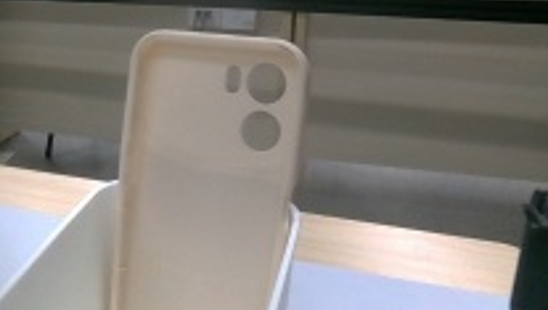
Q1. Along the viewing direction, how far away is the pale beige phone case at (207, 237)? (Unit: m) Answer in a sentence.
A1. From where the picture was taken, the pale beige phone case at (207, 237) is about 0.266m away.

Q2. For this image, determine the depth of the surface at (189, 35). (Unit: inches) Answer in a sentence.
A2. Along the camera's viewing axis, the surface at (189, 35) is 10.0in out.

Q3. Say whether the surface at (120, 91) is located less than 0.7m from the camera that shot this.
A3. no

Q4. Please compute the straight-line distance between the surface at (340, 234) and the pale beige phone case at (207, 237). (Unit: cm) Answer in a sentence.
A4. The distance of the surface at (340, 234) from the pale beige phone case at (207, 237) is about 21.0cm.

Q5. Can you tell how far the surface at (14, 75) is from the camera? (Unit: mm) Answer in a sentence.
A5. The z-distance from the camera to the surface at (14, 75) is 1609mm.

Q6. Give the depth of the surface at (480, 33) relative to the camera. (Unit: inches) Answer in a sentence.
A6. Seen from the camera, the surface at (480, 33) lies at a depth of 55.3in.

